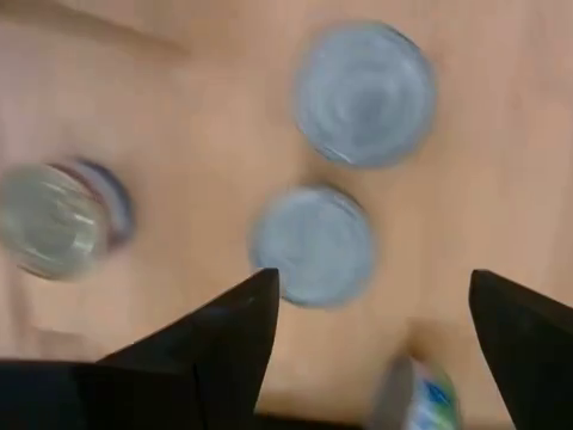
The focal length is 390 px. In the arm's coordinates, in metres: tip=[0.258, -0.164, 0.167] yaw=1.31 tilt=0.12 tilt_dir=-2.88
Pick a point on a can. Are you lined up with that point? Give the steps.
Can: at (60, 202)
Where the gripper would land: (358, 186)
Offset right in the image ~ -0.199 m
Offset up in the image ~ -0.007 m
Image right, in the arm's axes = (cos(yaw), sin(yaw)) = (cos(1.31), sin(1.31)) = (0.258, 0.966)
Image up, in the arm's axes = (-sin(yaw), cos(yaw)) = (-0.966, 0.258)
Move = offset right * image right + offset up * image up = -0.199 * (0.258, 0.966) + (-0.007) * (-0.966, 0.258) = (-0.045, -0.194) m
Goal = tip + move = (0.258, -0.164) + (-0.045, -0.194) = (0.213, -0.358) m
Distance to move = sqrt((-0.045)**2 + (-0.194)**2) = 0.199 m
Lined up (within 0.02 m)? 0.199 >= 0.02, so no
